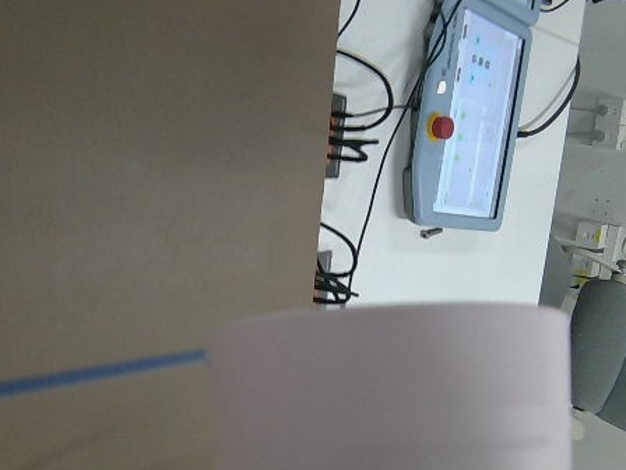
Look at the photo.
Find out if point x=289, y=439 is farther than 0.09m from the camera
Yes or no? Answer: yes
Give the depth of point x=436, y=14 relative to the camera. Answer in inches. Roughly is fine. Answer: 31in
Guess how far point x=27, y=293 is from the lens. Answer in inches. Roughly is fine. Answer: 16in
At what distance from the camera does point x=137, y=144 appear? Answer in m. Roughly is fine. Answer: 0.45m
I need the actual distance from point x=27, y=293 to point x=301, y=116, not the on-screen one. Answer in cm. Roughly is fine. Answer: 26cm
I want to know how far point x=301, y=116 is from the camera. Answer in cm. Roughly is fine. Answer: 55cm
